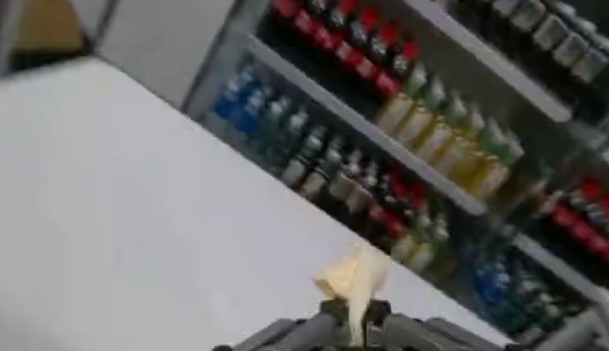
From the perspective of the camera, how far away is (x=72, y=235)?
0.344 metres

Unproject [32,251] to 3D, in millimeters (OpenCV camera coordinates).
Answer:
(-189, 53, 314)

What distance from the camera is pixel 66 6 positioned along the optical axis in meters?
1.913

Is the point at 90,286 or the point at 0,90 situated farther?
the point at 0,90

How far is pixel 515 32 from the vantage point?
1.195 metres

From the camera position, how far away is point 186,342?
0.325 meters

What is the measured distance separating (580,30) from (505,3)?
222 millimetres

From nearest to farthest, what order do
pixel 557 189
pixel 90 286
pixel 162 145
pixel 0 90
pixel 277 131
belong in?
pixel 90 286, pixel 0 90, pixel 162 145, pixel 557 189, pixel 277 131

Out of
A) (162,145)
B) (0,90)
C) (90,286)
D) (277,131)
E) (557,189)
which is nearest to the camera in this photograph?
(90,286)

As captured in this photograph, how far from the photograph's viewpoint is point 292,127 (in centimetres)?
134.4

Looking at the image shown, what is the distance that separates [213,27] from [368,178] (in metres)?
1.043

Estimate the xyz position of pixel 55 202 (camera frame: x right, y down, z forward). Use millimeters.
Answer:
(-196, 22, 358)

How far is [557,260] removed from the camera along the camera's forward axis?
4.270 feet

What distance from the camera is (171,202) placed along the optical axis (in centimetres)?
43.9

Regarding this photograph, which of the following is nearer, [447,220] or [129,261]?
[129,261]

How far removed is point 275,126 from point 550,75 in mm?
807

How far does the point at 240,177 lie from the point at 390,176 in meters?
0.947

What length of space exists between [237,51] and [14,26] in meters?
0.542

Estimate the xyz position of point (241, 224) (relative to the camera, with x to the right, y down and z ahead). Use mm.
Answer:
(-67, 53, 474)

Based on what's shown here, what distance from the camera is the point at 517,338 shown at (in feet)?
4.760

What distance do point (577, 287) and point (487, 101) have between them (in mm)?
679

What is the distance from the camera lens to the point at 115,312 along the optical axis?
1.025 feet

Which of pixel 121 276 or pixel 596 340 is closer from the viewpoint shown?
pixel 121 276
